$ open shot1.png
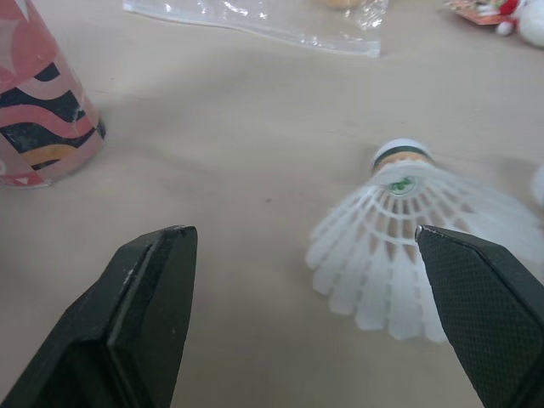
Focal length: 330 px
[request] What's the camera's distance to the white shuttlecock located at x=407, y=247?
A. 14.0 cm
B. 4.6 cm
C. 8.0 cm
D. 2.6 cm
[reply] A
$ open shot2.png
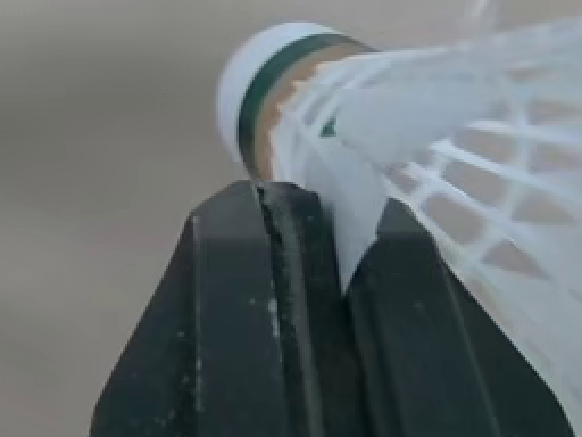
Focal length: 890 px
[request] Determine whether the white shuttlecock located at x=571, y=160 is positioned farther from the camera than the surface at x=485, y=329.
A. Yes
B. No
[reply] A
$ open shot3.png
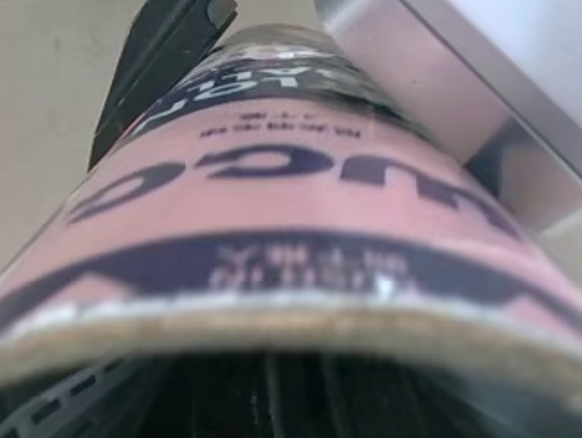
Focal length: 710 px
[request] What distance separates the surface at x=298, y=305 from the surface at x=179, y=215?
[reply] 1.8 cm
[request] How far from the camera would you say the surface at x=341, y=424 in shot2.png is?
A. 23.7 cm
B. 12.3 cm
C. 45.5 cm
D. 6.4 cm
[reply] D
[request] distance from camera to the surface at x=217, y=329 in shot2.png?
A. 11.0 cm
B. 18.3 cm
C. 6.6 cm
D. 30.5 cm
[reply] C
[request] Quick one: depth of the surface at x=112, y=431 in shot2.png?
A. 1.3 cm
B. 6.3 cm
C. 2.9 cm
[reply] B
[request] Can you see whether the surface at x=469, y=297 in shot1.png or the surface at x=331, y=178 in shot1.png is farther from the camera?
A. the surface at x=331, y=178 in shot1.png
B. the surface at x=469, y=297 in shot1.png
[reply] A
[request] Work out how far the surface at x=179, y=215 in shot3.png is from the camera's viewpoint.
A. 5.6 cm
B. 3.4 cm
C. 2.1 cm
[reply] A
